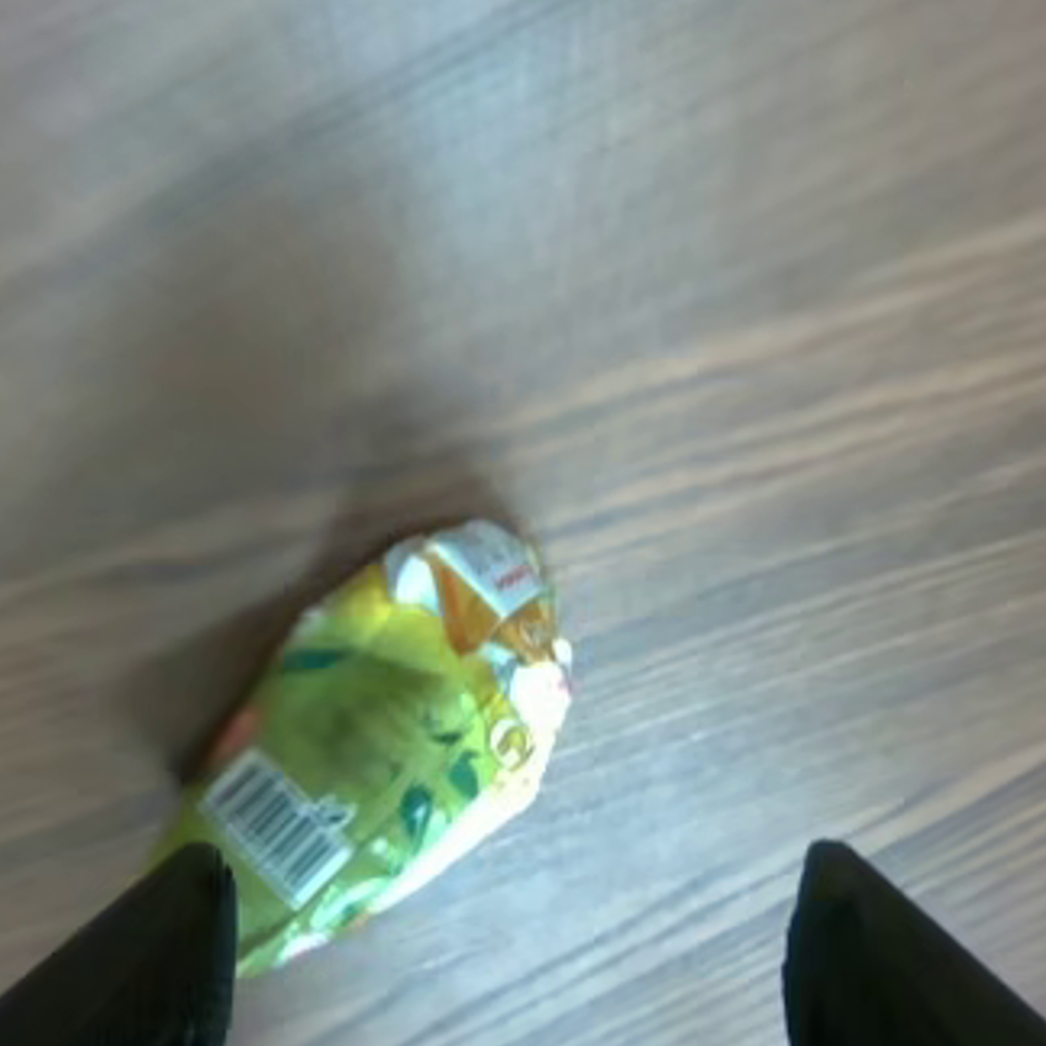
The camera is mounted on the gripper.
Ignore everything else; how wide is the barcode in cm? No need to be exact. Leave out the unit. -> 2
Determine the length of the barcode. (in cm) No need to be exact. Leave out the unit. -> 4
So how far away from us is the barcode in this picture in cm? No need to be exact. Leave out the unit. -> 26
